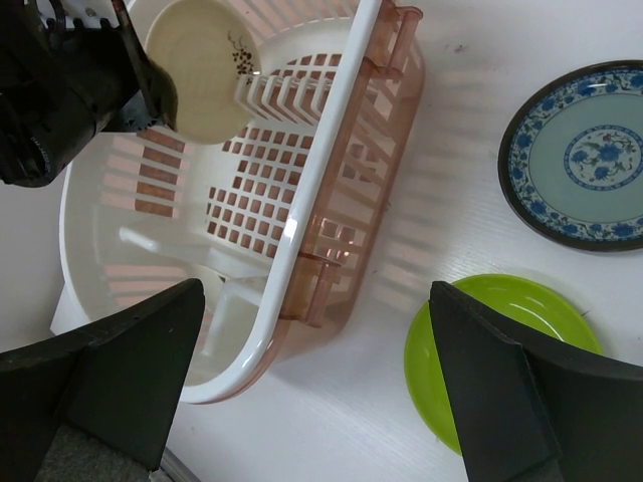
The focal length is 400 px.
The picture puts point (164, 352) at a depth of 5 in.
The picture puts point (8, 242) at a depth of 25 in.
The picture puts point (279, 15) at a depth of 18 in.
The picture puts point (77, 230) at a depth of 16 in.
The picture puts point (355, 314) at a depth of 16 in.
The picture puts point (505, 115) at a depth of 14 in.
